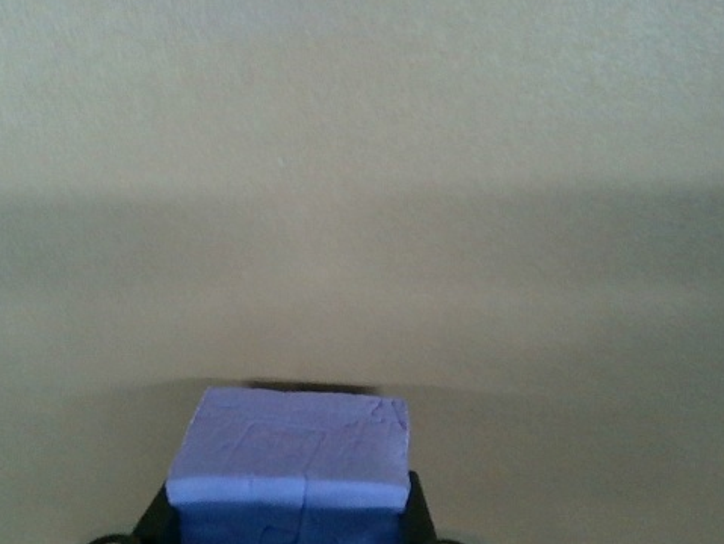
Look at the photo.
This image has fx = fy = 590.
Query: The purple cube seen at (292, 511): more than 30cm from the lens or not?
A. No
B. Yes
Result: A.
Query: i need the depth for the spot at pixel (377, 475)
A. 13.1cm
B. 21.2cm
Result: A.
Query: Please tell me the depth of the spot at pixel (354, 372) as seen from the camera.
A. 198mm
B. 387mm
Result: A.
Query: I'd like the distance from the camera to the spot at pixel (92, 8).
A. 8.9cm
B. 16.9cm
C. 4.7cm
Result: B.
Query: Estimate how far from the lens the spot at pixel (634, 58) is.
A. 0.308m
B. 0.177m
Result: B.
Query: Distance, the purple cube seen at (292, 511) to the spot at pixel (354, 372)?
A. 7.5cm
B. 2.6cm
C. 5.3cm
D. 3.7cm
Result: A.
